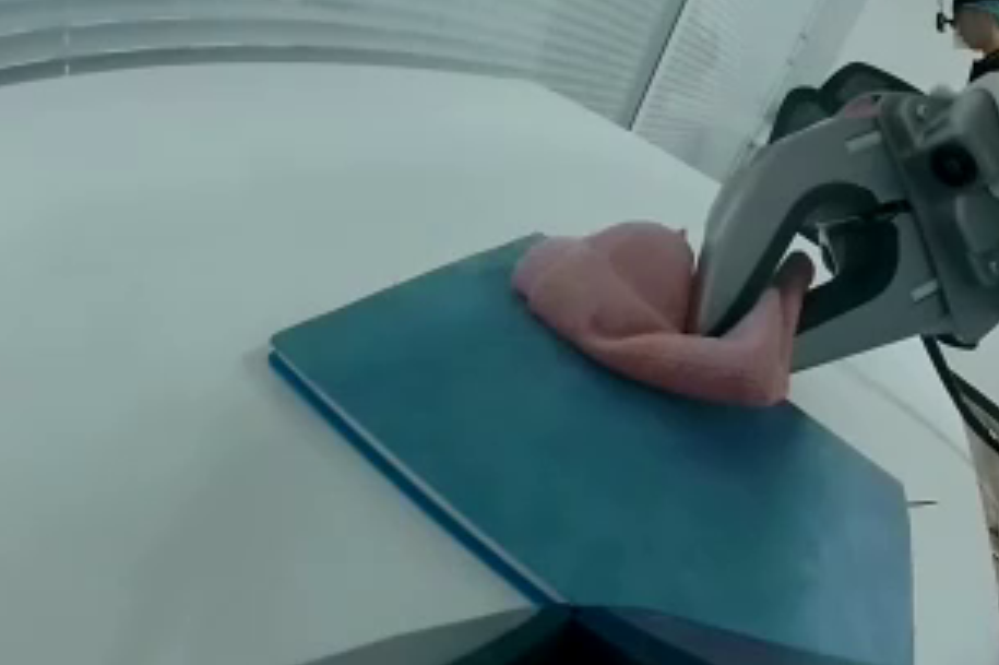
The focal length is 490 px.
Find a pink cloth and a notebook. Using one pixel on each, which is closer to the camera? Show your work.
Pink cloth: pixel (617, 289), depth ≈ 18.6 cm
Notebook: pixel (597, 486), depth ≈ 14.3 cm
Compare the depths: 14.3 < 18.6
Closer to the camera: notebook
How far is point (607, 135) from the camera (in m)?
0.536
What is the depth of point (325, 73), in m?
0.362
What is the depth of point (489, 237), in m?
0.248
